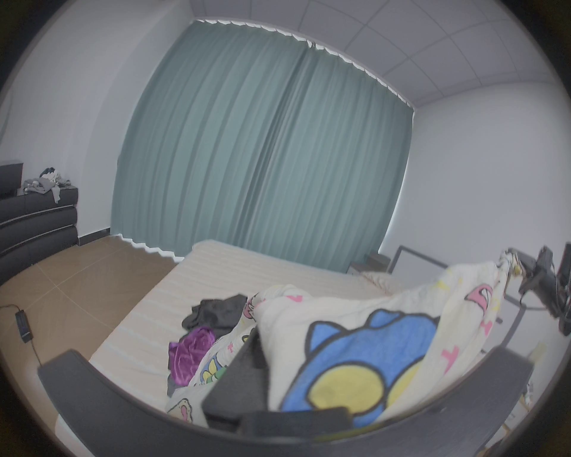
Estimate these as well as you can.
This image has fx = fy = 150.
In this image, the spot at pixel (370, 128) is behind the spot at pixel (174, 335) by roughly 4 ft.
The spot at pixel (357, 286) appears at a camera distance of 4 ft.
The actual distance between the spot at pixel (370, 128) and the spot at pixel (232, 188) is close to 6 ft.
